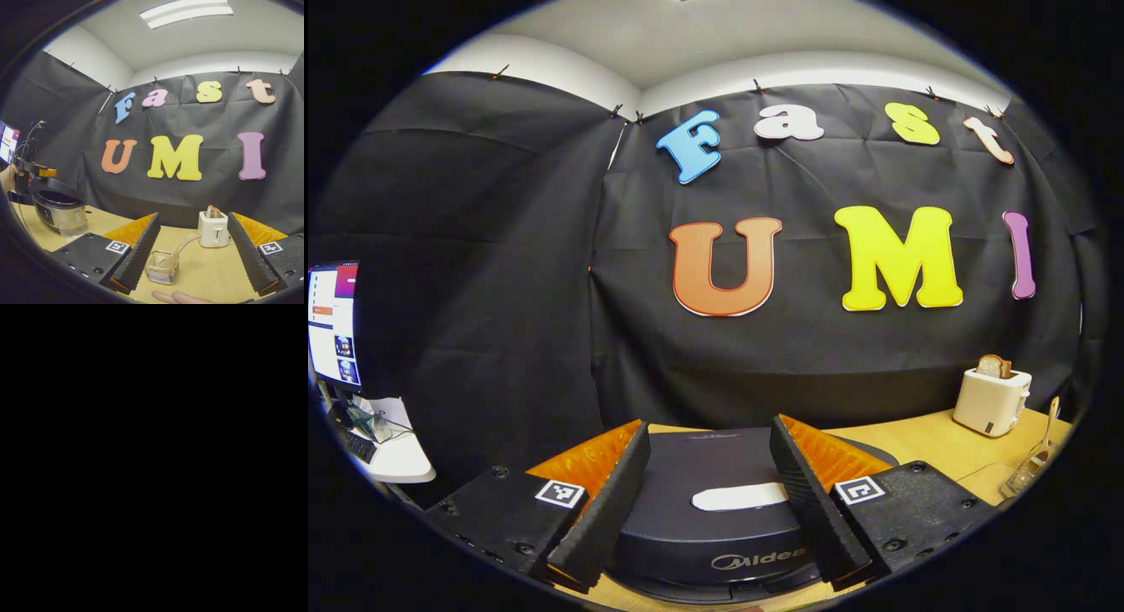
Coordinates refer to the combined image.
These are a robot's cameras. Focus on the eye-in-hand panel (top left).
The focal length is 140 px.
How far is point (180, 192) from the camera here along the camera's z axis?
742mm

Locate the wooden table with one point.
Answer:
(212, 270)

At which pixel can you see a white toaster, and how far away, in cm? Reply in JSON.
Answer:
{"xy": [213, 228], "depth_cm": 39.9}

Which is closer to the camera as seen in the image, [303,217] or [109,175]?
[303,217]

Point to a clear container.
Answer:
(72, 227)

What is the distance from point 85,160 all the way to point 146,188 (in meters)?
0.802

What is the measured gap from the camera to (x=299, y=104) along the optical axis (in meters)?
0.452

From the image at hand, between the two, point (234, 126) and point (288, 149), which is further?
point (234, 126)

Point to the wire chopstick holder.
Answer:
[162, 266]

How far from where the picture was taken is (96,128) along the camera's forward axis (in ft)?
4.723

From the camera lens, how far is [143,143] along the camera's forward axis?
101.0 centimetres

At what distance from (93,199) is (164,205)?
2.276ft

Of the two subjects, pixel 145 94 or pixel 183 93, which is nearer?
pixel 183 93

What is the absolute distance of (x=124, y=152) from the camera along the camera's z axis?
1.075 metres

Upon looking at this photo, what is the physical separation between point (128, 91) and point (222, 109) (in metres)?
1.156

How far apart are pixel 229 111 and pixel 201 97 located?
25.7cm

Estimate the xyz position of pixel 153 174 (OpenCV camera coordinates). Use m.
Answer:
(0.007, 0.159, 0.872)

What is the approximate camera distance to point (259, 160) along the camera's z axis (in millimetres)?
557

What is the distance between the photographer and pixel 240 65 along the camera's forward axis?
137.6 cm

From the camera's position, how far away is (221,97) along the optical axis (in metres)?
0.818

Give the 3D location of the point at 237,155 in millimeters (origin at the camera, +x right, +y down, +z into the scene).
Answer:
(449, 11, 636)
